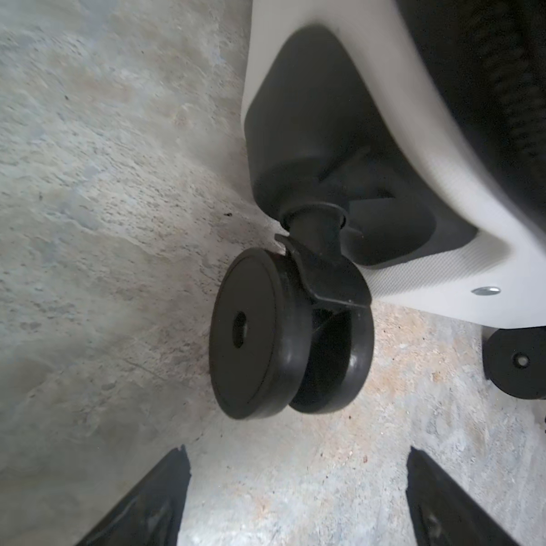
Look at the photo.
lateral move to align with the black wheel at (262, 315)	10 millimeters to the left
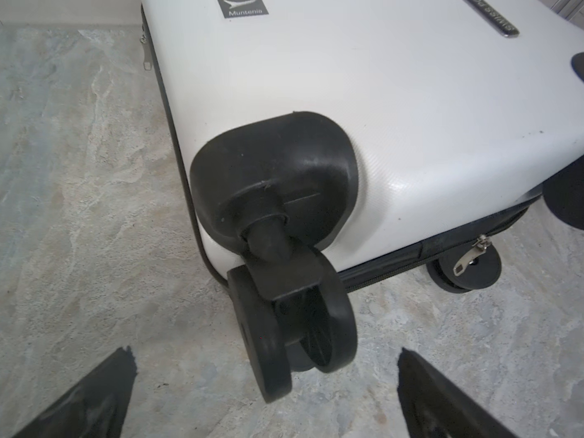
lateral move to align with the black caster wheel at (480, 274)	243 millimeters to the right
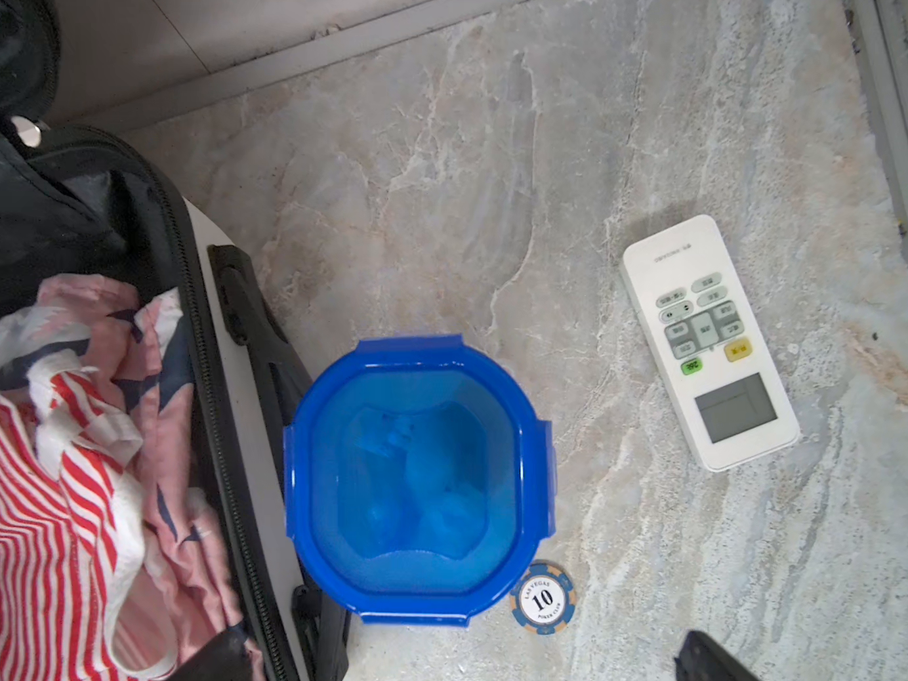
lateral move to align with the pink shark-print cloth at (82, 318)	186 millimeters to the left
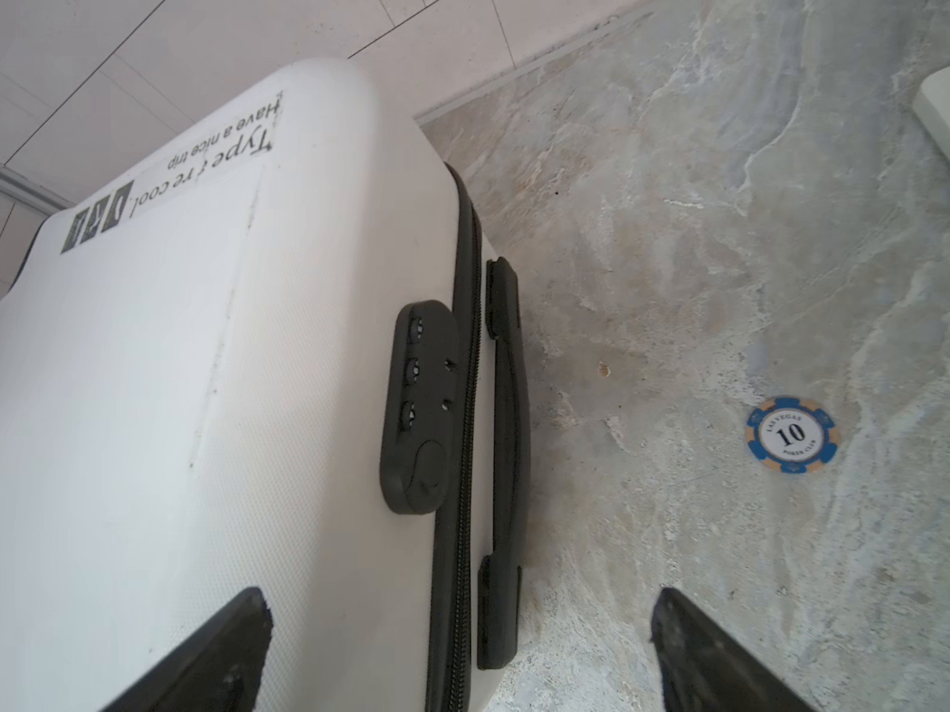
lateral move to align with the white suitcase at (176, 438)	95 millimeters to the left
